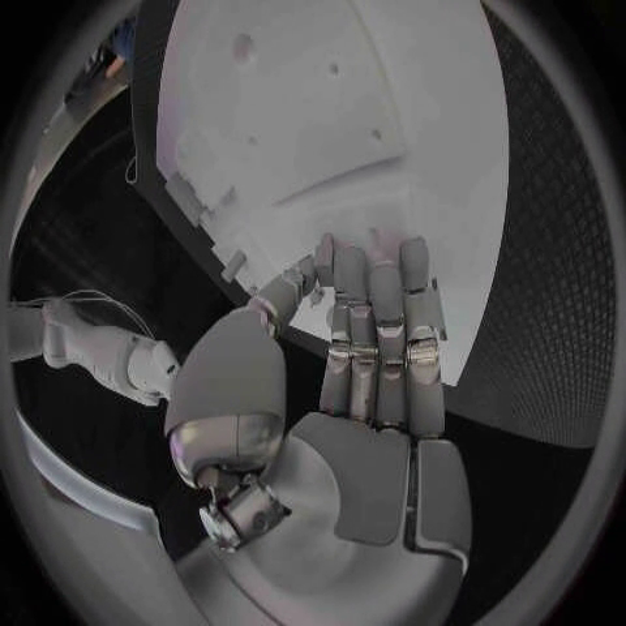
The z-distance from the camera to point (226, 144) is 112 millimeters.
The distance from the camera to point (458, 208) comes out to 71 millimeters.
Looking through the camera, point (356, 205) is about 97 millimeters away.
